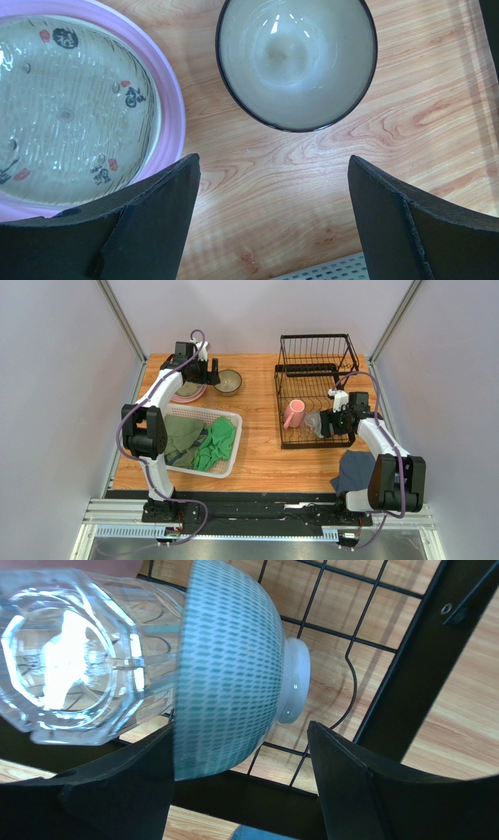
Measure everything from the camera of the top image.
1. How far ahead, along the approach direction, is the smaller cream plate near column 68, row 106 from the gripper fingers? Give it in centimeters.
Close to 7.9 cm.
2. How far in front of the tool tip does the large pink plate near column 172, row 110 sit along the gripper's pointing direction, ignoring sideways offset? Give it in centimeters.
Roughly 8.2 cm ahead of the tips.
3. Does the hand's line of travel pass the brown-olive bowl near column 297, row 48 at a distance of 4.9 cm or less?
Yes.
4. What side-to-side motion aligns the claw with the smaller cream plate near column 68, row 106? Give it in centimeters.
That's 17.4 cm left.
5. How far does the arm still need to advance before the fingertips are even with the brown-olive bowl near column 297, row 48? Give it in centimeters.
The brown-olive bowl near column 297, row 48 is 14.9 cm ahead.
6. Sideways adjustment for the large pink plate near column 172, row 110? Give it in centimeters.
8.8 cm left, more or less.
